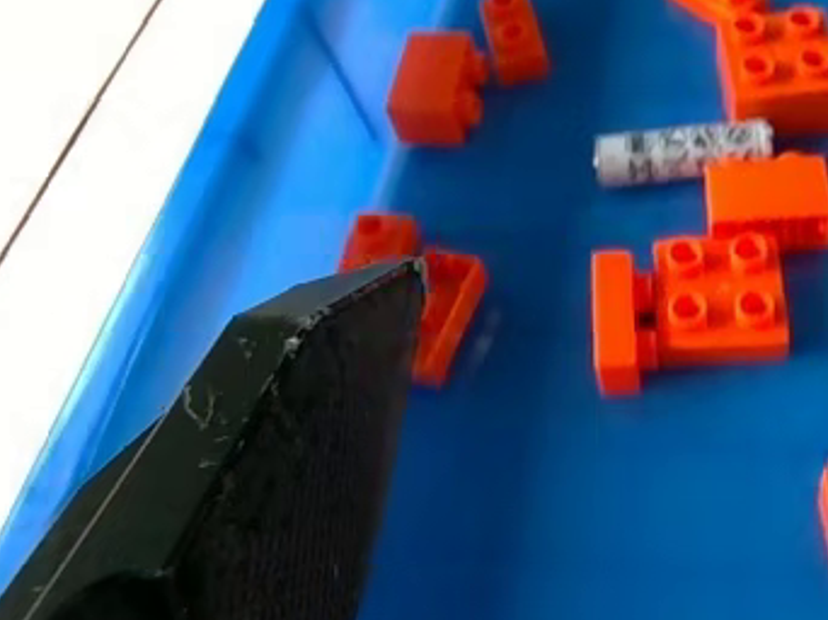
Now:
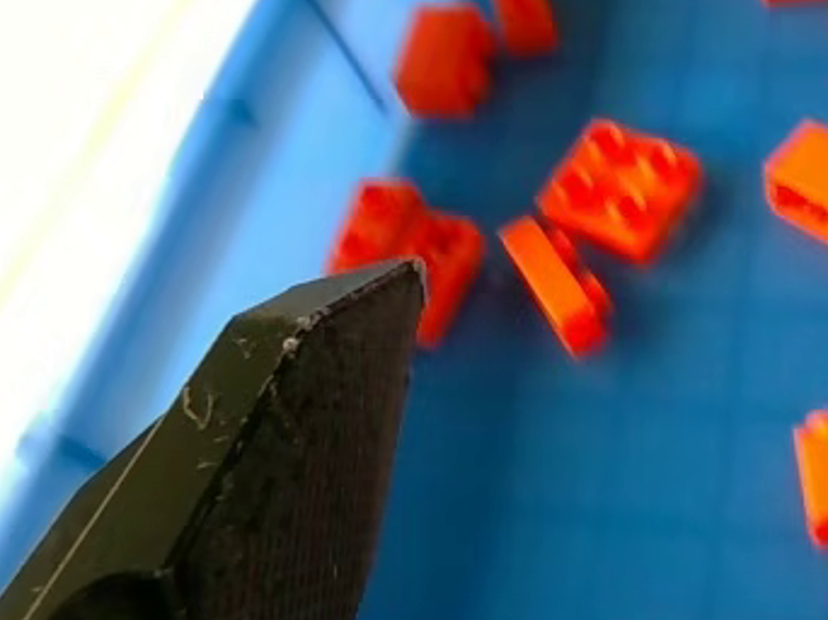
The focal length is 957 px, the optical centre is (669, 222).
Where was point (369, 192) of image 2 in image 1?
[367, 225]
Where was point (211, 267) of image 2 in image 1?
[216, 306]
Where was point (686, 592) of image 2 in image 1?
out of view
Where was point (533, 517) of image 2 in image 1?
[550, 559]
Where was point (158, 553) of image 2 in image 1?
on the gripper
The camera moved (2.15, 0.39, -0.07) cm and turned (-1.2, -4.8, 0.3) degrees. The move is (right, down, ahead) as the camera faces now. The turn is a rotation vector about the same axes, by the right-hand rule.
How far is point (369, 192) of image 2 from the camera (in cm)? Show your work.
Same point in image 1: (367, 225)
Lens distortion: small
Corrected for the turn = (367, 225) rotated by (1.2, 4.8, -0.3) degrees = (453, 206)
Parallax in x = 453 - 369 = 84 px
Pixels from centre = 453 - 669 = -216 px
Depth = (focal length * move right - pixels from centre * move ahead) / parallax = (957 * 2.15 - (-216) * (-0.07)) / 84 = (2057.55 - 15.12) / 84 = 2042.43 / 84 = 24.3 cm
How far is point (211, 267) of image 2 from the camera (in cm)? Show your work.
Same point in image 1: (216, 306)
Lens distortion: small
Corrected for the turn = (216, 306) rotated by (1.2, 4.8, -0.3) degrees = (312, 285)
Parallax in x = 312 - 211 = 101 px
Pixels from centre = 312 - 669 = -357 px
Depth = (focal length * move right - pixels from centre * move ahead) / parallax = (957 * 2.15 - (-357) * (-0.07)) / 101 = (2057.55 - 24.99) / 101 = 2032.56 / 101 = 20.1 cm
